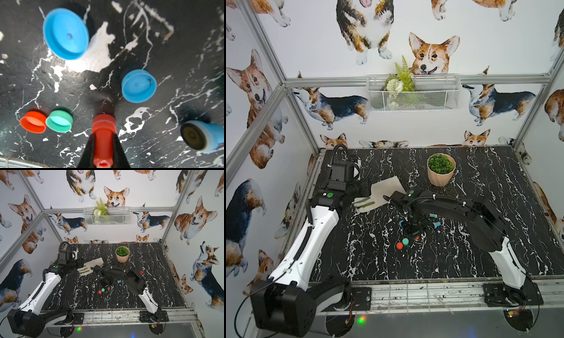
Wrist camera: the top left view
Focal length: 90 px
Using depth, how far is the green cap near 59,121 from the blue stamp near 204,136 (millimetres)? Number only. 153
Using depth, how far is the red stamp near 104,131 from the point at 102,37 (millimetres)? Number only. 77
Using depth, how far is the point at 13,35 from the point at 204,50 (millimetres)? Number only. 129
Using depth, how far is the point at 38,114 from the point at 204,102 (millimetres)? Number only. 170
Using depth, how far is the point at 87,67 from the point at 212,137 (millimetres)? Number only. 135
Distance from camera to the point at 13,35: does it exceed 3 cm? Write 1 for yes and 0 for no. 1
